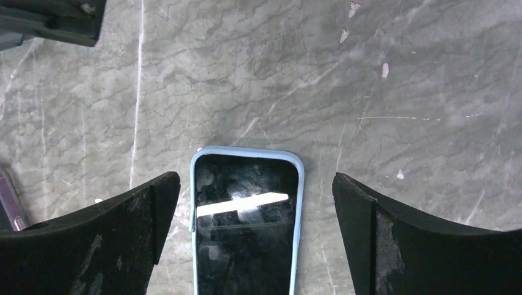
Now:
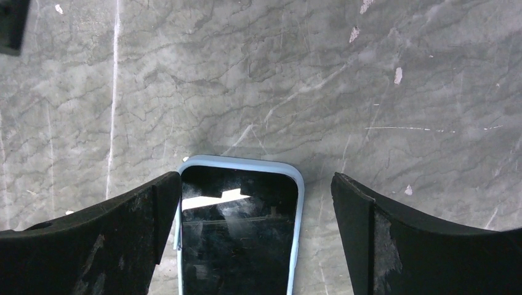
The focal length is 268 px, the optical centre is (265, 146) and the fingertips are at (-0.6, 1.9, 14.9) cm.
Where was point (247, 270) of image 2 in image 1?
[255, 250]
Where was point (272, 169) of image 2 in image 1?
[275, 156]
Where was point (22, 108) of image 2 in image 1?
[61, 108]
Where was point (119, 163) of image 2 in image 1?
[141, 154]
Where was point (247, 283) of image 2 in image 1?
[254, 263]
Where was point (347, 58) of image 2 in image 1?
[339, 56]
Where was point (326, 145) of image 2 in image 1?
[323, 135]
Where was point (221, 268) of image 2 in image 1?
[231, 248]
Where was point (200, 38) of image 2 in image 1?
[212, 43]
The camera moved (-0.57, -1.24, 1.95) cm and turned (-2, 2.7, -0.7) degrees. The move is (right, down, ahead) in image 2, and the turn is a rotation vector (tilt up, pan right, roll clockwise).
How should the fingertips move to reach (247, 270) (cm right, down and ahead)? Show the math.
Same point in image 1: (255, 250)
Lens distortion: small
Without the rotation = (255, 250) rotated by (2, -2.7, 0.7) degrees = (241, 239)
Disparity in y = 239 - 270 = -31 px
Pixels from centre = 239 - 146 = 93 px
Depth = (focal length * move down - pixels from centre * move ahead) / disparity = (268 * (-1.24) - 93 * 1.95) / (-31) = (-332.32 - 181.35) / (-31) = -513.67 / (-31) = 16.6 cm
Right of the camera = (x - centre x) * depth / focal length = (247 - 265) * 16.6 / 268 = -1.1 cm
Down from the camera = (y - centre y) * depth / focal length = (270 - 146) * 16.6 / 268 = 7.7 cm
Offset = (right, down, depth) - fingertips = (-1.1, 7.7, 16.6) - (-0.6, 1.9, 14.9) = (-0.5, 5.8, 1.7) cm
Is that point where the fingertips would close? no
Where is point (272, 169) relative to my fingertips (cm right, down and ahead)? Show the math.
Same point in image 1: (275, 156)
Lens distortion: small
Without the rotation = (275, 156) rotated by (2, -2.7, 0.7) degrees = (262, 147)
Disparity in y = 147 - 169 = -22 px
Pixels from centre = 147 - 146 = 1 px
Depth = (focal length * move down - pixels from centre * move ahead) / disparity = (268 * (-1.24) - 1 * 1.95) / (-22) = (-332.32 - 1.95) / (-22) = -334.27 / (-22) = 15.2 cm
Right of the camera = (x - centre x) * depth / focal length = (272 - 265) * 15.2 / 268 = 0.4 cm
Down from the camera = (y - centre y) * depth / focal length = (169 - 146) * 15.2 / 268 = 1.3 cm
Offset = (right, down, depth) - fingertips = (0.4, 1.3, 15.2) - (-0.6, 1.9, 14.9) = (1.0, -0.6, 0.3) cm
Is that point where the fingertips would close? maybe
